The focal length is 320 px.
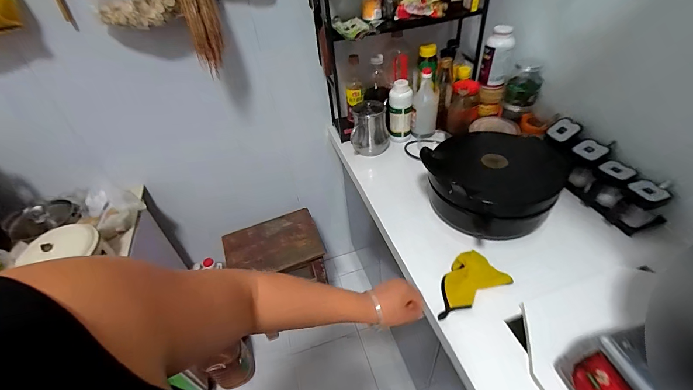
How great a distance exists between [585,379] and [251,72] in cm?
117.3

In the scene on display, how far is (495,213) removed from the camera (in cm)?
70.6

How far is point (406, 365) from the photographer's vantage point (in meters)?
1.322

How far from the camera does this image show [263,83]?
46.02 inches

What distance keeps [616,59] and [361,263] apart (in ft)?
4.286

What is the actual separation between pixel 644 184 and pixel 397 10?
757 mm

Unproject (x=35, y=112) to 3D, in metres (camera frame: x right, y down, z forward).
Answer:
(-1.032, -0.272, 1.075)

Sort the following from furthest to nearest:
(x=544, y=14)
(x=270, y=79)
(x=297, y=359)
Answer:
(x=297, y=359), (x=270, y=79), (x=544, y=14)

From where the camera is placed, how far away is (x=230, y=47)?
1028 mm

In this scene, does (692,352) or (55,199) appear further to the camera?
(55,199)

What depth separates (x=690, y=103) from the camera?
0.774 metres

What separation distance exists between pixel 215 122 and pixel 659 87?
137.7 centimetres

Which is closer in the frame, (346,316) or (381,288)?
(346,316)

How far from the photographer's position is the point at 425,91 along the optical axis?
1.019 m

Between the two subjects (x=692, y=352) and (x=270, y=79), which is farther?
(x=270, y=79)

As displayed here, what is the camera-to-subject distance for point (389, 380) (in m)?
1.313

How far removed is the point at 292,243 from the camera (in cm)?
123.5

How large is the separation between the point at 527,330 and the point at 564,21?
78.9 centimetres

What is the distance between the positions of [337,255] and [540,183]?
3.976 feet

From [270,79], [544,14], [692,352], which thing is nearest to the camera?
[692,352]

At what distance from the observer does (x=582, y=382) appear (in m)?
0.493

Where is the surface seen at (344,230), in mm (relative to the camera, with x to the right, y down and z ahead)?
(-11, 185, 1671)

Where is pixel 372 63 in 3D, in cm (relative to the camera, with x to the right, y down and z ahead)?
(8.1, -41.0, 100.8)
